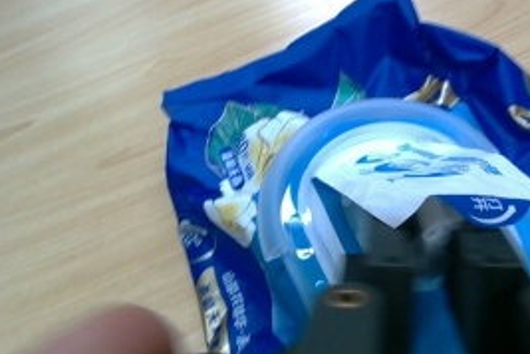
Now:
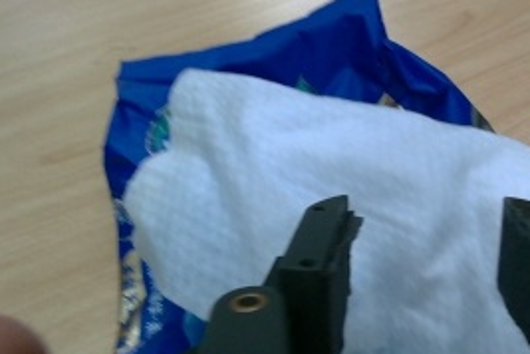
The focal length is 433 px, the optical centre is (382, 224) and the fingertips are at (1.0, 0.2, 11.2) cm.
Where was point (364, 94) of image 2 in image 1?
[407, 79]
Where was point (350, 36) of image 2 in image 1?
[386, 24]
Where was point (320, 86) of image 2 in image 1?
[362, 78]
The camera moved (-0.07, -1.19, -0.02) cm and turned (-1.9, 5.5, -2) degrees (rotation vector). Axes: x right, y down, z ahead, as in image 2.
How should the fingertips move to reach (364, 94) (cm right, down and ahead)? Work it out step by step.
In image 1: (407, 79)
Lens distortion: small
With the camera's turn undone = (407, 79) rotated by (1.9, -5.5, 2) degrees = (371, 63)
Parallax in y = 63 - 94 = -31 px
Pixels from centre = 63 - 224 = -161 px
Depth = (focal length × move down - pixels from centre × move ahead) / parallax = (433 × (-1.19) - (-161) × (-0.02)) / (-31) = (-515.27 - 3.22) / (-31) = -518.49 / (-31) = 16.7 cm
Right of the camera = (x - centre x) × depth / focal length = (364 - 382) × 16.7 / 433 = -0.7 cm
Down from the camera = (y - centre y) × depth / focal length = (94 - 224) × 16.7 / 433 = -5.0 cm
From the fingertips = (right, down, depth) - fingertips = (-0.7, -5.0, 16.7) - (1.0, 0.2, 11.2) = (-1.7, -5.2, 5.5) cm
Between the fingers? no
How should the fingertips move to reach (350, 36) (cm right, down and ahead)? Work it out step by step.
In image 1: (386, 24)
Lens distortion: small
With the camera's turn undone = (386, 24) rotated by (1.9, -5.5, 2) degrees = (351, 5)
Parallax in y = 5 - 36 = -31 px
Pixels from centre = 5 - 224 = -219 px
Depth = (focal length × move down - pixels from centre × move ahead) / parallax = (433 × (-1.19) - (-219) × (-0.02)) / (-31) = (-515.27 - 4.38) / (-31) = -519.65 / (-31) = 16.8 cm
Right of the camera = (x - centre x) × depth / focal length = (350 - 382) × 16.8 / 433 = -1.2 cm
Down from the camera = (y - centre y) × depth / focal length = (36 - 224) × 16.8 / 433 = -7.3 cm
From the fingertips = (right, down, depth) - fingertips = (-1.2, -7.3, 16.8) - (1.0, 0.2, 11.2) = (-2.2, -7.5, 5.6) cm
Between the fingers? no
